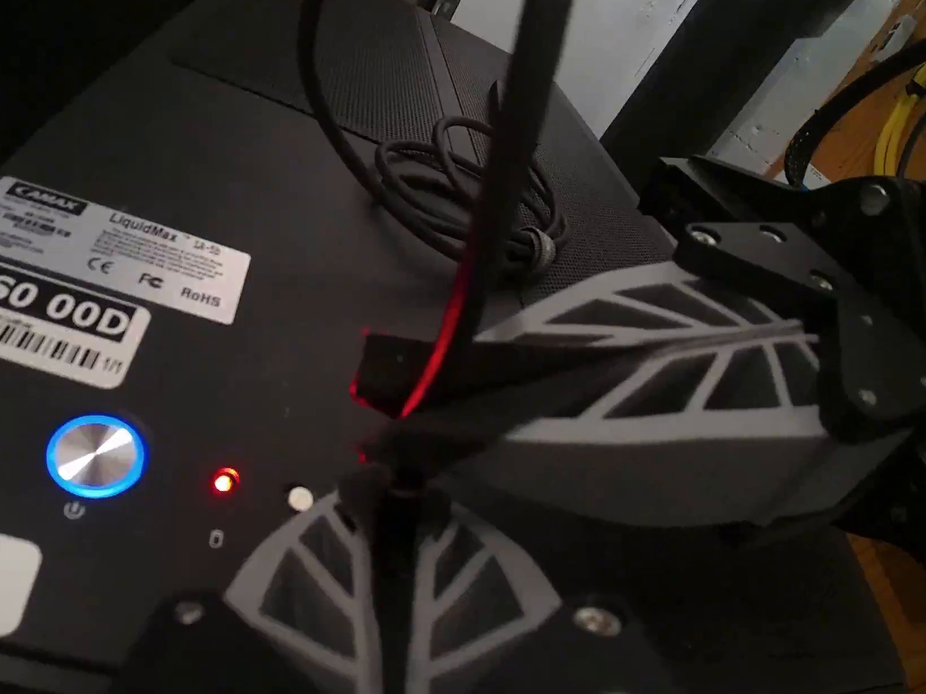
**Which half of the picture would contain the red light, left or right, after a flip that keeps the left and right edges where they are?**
Left

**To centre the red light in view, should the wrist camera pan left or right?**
Left

